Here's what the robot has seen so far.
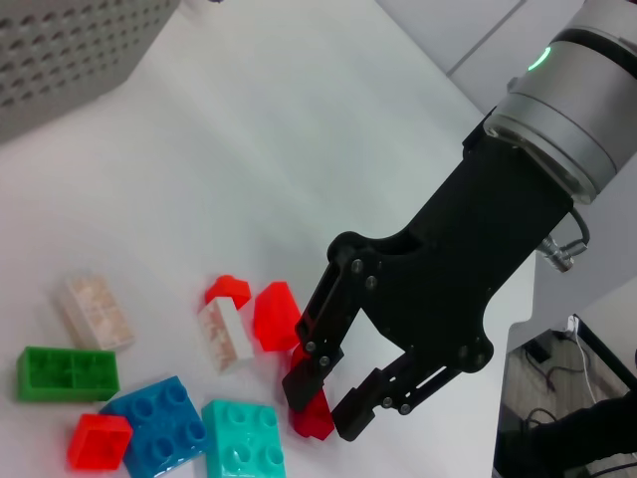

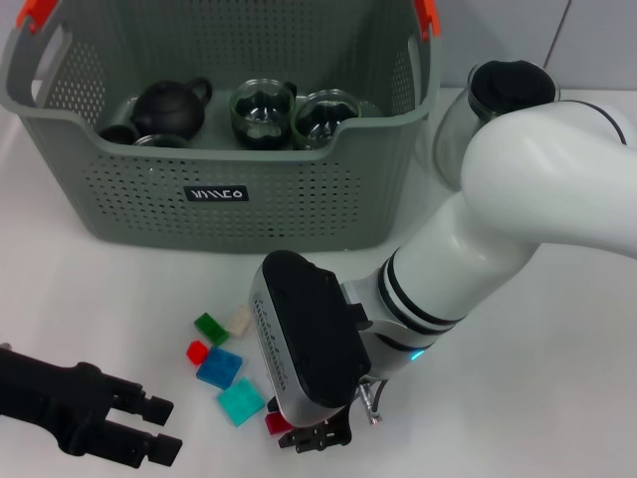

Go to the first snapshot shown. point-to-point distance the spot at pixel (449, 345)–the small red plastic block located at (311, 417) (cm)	7
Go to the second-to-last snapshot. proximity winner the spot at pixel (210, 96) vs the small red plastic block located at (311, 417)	small red plastic block located at (311, 417)
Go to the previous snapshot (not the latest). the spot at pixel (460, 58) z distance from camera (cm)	85
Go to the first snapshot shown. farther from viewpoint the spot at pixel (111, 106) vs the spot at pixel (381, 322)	spot at pixel (111, 106)
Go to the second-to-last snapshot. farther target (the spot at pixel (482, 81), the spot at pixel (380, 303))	spot at pixel (482, 81)
